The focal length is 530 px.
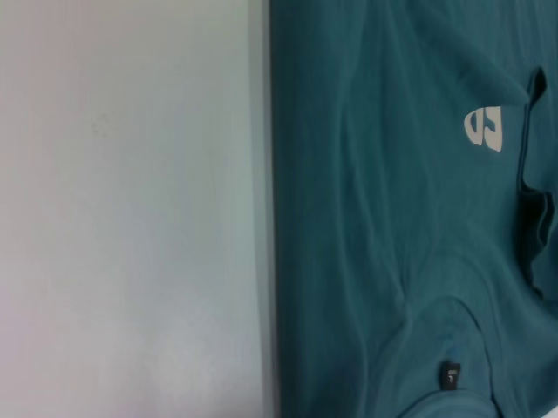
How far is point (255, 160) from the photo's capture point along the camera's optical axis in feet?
0.61

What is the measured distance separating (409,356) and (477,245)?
106 mm

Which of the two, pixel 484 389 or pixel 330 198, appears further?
pixel 484 389

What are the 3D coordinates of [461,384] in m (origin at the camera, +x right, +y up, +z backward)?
(0.107, -0.098, -0.305)

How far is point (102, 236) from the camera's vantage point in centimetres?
13.9

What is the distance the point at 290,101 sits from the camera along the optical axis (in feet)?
0.65

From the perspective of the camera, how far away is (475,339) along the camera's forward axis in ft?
1.07

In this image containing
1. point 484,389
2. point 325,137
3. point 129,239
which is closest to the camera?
point 129,239

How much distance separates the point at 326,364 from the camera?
19.9 cm

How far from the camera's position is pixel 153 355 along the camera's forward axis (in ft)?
0.49

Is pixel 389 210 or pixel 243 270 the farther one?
pixel 389 210

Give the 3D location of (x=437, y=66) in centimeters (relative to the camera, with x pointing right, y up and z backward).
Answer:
(9.1, 8.1, -29.7)

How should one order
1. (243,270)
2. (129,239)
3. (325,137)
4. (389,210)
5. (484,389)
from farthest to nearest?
(484,389) → (389,210) → (325,137) → (243,270) → (129,239)

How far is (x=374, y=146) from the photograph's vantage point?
0.768 ft

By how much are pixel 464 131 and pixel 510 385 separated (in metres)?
0.18

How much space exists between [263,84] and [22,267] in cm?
10.5

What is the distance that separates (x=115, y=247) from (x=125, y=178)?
1.9 cm

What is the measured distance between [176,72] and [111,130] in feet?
0.10

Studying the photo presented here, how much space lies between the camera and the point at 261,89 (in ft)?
0.62

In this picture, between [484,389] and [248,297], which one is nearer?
[248,297]

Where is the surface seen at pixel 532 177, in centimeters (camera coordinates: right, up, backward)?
(20.7, 2.8, -42.8)

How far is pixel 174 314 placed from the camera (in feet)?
0.51

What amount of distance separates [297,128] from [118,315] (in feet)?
0.32
